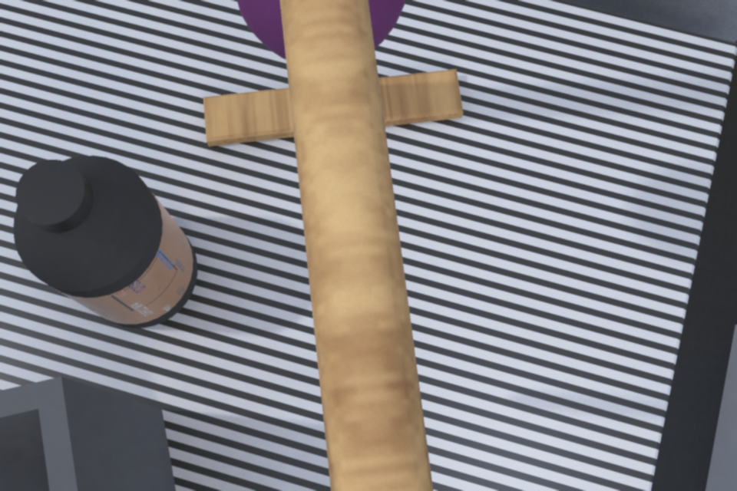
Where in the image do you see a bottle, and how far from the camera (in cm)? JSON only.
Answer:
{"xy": [103, 240], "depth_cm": 40.6}

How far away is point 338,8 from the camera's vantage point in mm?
203

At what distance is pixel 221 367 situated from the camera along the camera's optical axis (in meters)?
0.516

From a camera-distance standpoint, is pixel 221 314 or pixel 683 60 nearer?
pixel 221 314

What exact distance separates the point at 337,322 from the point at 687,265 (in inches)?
15.69

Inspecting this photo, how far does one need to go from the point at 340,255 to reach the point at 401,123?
0.372 meters

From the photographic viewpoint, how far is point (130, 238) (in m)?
0.416

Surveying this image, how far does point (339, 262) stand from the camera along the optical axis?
187 mm

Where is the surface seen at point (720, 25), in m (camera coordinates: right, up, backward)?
(0.242, 0.151, -0.603)

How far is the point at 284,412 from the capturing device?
50.9cm

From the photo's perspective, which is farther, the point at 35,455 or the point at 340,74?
the point at 35,455

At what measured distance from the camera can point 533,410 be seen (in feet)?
1.669

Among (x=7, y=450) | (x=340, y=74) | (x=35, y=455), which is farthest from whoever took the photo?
(x=35, y=455)

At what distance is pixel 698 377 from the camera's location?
1.210m

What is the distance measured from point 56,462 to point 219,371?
181 millimetres

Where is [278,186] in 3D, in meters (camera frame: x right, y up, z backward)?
(-0.056, 0.036, -0.544)

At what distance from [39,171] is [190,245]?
0.150 metres

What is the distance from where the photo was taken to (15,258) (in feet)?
1.751
